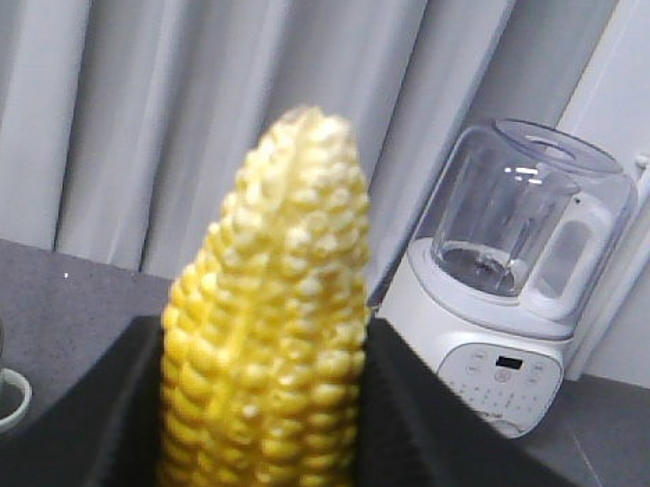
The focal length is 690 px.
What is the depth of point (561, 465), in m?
0.837
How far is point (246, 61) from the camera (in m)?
0.870
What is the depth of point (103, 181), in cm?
94.5
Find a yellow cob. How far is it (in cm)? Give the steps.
Pixel: (267, 314)
Edges: (164, 326), (364, 334)
Size in the image = sqrt((364 - 164)**2 + (334 - 326)**2) = 200 px
Real size ~ 3.2 cm
Distance = focal length * real size / size in the image = 690 * 3.2 / 200 = 11.0 cm
